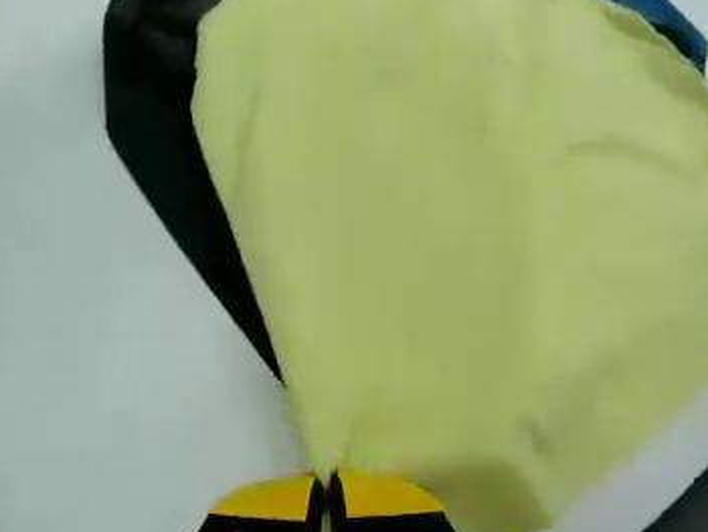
Q: What distance separates the point at (15, 381) from the camera?
[1] 15.6 cm
[2] 8.7 cm
A: 1
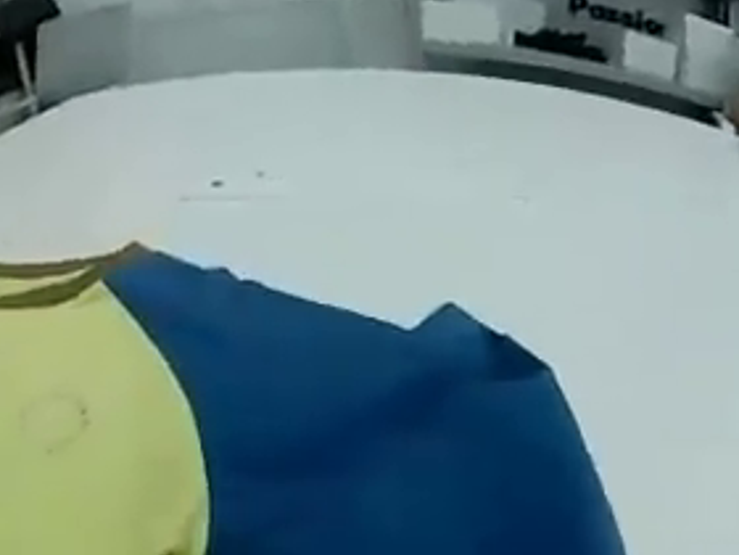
Q: What distance separates the point at (133, 548) from the camera?
[1] 21.0 cm
[2] 9.7 cm
[3] 6.6 cm
[4] 14.2 cm
A: 4
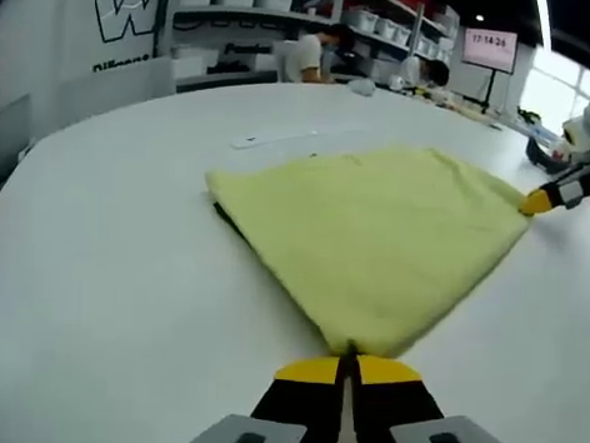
Q: What distance separates the point at (496, 169) from the camera?
[1] 41.2 cm
[2] 24.8 cm
A: 1
